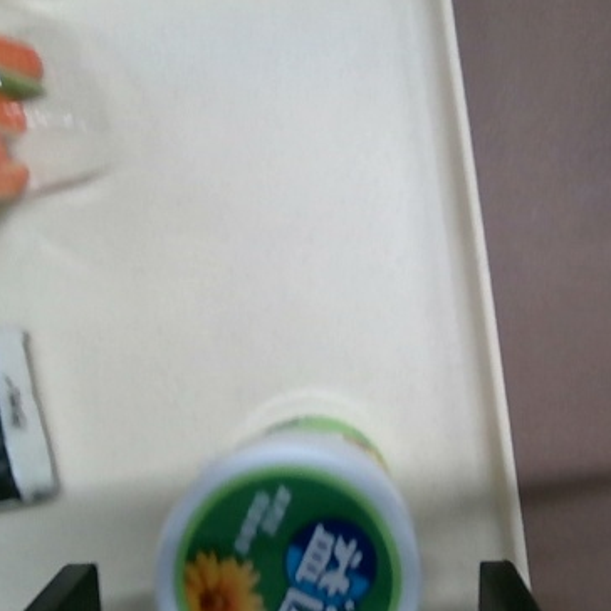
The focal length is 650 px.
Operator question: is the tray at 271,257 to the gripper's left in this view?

yep

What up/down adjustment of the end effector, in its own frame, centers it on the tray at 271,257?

For the arm to point straight at the tray at 271,257, its up/down shift in the gripper frame is 2.9 inches up.

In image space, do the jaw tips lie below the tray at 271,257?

Yep.

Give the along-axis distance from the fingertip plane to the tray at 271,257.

The axial distance from the jaws to the tray at 271,257 is 2.7 inches.

